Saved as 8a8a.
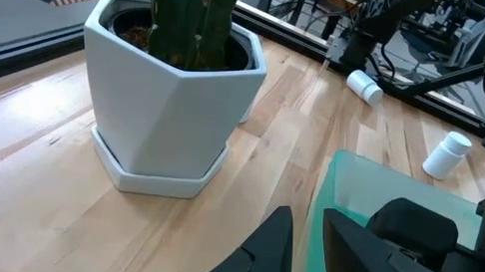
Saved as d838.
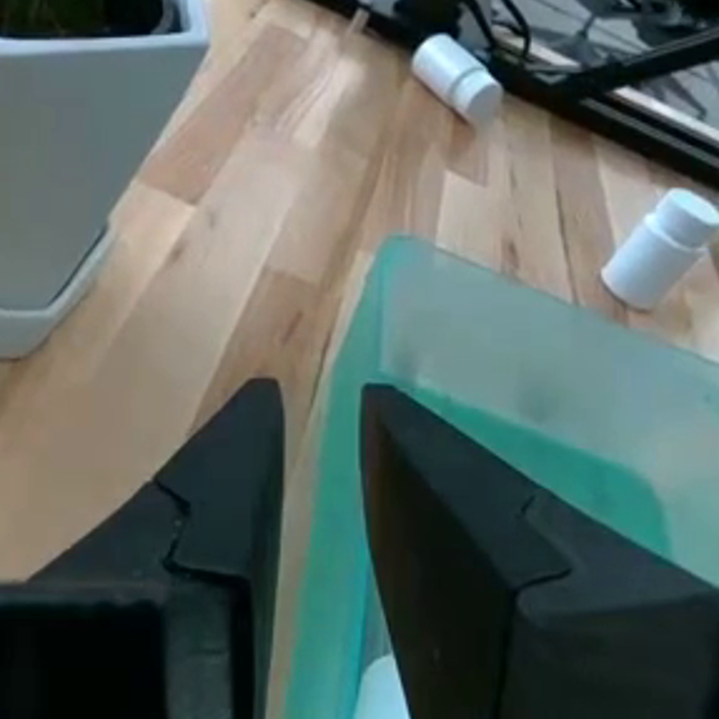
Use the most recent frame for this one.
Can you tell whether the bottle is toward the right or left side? right
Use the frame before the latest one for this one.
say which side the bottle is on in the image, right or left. right
